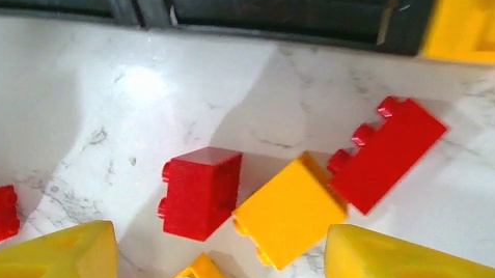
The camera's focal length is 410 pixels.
**If the long red brick near (x=387, y=150) is nudged a bit to the right in the camera view, does the horizontal gap between it and the loose yellow block near (x=290, y=210) shrink?**
No

**To crop away whatever lies beyond the red cube near (x=198, y=192), on the side opposite the loose yellow block near (x=290, y=210), which edge of the image would you trim, left or right?**
Left

**To drag the long red brick near (x=387, y=150) away from the centre of the photo, which way should it be pulled, left or right?**
Right

